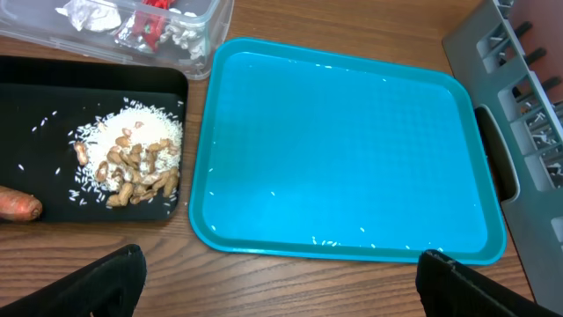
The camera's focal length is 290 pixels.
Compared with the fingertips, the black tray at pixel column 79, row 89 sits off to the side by 25.4 cm left.
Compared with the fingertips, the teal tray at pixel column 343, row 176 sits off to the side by 8.2 cm right.
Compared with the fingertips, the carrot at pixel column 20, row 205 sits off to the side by 24.8 cm left.
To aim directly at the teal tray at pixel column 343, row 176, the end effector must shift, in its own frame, down.
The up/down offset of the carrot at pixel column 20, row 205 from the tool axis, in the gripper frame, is 8.6 cm down.
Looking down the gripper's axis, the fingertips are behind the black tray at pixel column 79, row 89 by 28.5 cm.
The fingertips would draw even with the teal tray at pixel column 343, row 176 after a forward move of 26.2 cm.
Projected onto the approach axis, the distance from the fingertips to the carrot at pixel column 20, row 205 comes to 15.0 cm.
